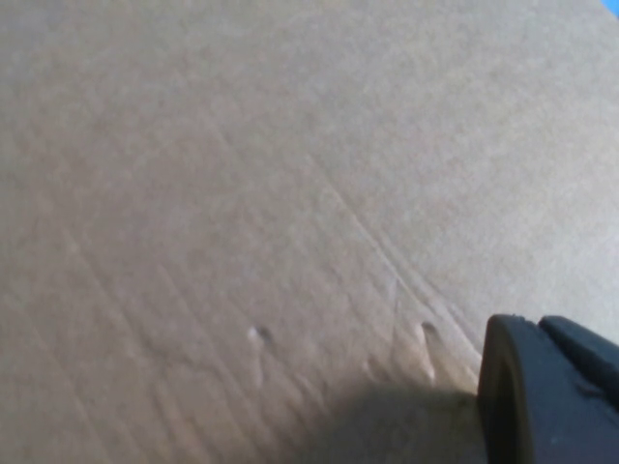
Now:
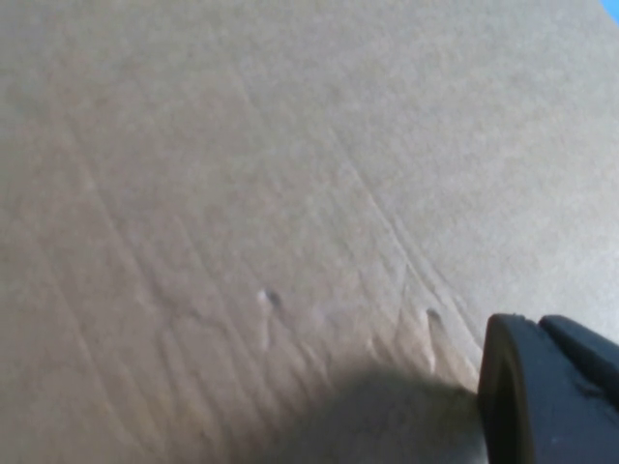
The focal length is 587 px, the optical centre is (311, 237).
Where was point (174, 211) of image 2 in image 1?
[158, 261]
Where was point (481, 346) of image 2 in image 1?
[480, 352]
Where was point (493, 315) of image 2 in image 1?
[492, 317]
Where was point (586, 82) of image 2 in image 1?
[570, 65]
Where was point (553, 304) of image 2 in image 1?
[554, 300]
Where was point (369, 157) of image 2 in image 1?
[350, 177]
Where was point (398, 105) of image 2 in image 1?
[375, 120]
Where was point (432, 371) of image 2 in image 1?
[433, 385]
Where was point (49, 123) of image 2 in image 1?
[29, 192]
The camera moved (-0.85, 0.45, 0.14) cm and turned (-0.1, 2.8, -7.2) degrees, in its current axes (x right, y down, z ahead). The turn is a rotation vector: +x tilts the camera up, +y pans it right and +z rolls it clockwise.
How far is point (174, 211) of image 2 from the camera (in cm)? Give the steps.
In image 1: (158, 261)
Lens distortion: small
Corrected for the turn = (158, 261) rotated by (0.1, -2.8, 7.2) degrees = (125, 239)
Disparity in x = 125 - 174 = -49 px
Pixels from centre = 125 - 311 = -186 px
Depth = (focal length × move right - pixels from centre × move ahead) / disparity = (587 × (-0.85) - (-186) × 0.14) / (-49) = (-498.95 - (-26.04)) / (-49) = -472.91 / (-49) = 9.7 cm
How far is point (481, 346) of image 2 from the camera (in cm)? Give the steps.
In image 1: (480, 352)
Lens distortion: small
Corrected for the turn = (480, 352) rotated by (0.1, -2.8, 7.2) degrees = (434, 368)
Disparity in x = 434 - 481 = -47 px
Pixels from centre = 434 - 311 = 123 px
Depth = (focal length × move right - pixels from centre × move ahead) / disparity = (587 × (-0.85) - 123 × 0.14) / (-47) = (-498.95 - 17.22) / (-47) = -516.17 / (-47) = 11.0 cm
